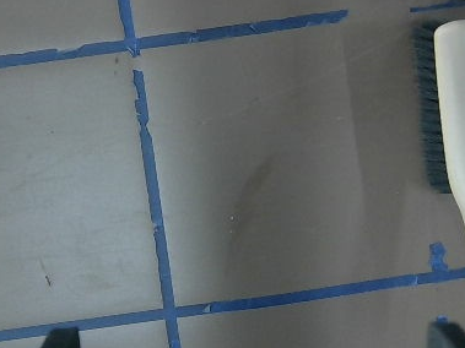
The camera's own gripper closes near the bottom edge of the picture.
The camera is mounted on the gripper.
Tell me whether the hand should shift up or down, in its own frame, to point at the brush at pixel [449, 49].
In the tool frame, pointing straight at the brush at pixel [449, 49] requires the gripper to move up.
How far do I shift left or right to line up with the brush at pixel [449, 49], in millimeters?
Compared with the fingertips, the brush at pixel [449, 49] sits off to the side by 172 millimeters right.
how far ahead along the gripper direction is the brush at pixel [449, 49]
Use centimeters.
In the pointing direction, the distance still to close between the jaws and the brush at pixel [449, 49] is 28.9 centimeters.
